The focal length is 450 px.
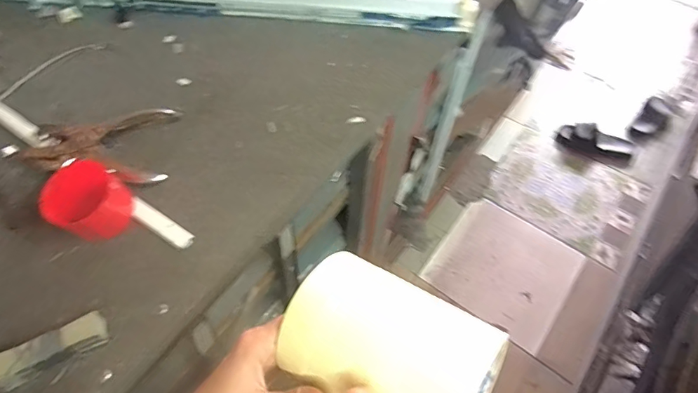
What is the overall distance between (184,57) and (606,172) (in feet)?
5.381

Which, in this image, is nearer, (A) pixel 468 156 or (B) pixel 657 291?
(B) pixel 657 291

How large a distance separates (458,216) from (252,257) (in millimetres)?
1282

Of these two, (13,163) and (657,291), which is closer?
(13,163)

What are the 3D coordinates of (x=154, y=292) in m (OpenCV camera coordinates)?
(-0.180, 0.088, 0.409)

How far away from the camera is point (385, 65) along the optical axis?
56.3cm

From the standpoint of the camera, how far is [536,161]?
1767 millimetres

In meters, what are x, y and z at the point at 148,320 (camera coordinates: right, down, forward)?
(-0.179, 0.109, 0.395)

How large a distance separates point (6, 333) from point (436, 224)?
1.406 metres

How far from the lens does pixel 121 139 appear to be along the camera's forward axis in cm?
49.1

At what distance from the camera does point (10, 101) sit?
1.707ft

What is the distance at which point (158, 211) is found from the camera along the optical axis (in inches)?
17.77

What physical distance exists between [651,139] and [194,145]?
5.892ft

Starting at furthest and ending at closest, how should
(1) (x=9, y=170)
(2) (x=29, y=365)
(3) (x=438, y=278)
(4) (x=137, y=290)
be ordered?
(3) (x=438, y=278) > (1) (x=9, y=170) > (4) (x=137, y=290) > (2) (x=29, y=365)

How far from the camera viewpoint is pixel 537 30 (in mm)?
1585

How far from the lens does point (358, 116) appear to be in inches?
20.74

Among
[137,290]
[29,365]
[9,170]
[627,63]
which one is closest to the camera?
[29,365]

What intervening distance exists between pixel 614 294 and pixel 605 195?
438 millimetres

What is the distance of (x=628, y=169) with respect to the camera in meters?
1.726

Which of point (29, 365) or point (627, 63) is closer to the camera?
point (29, 365)

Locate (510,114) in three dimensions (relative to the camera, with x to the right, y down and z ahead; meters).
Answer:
(0.628, -0.328, 1.822)

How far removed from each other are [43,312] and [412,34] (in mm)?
522

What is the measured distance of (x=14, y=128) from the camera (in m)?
0.496
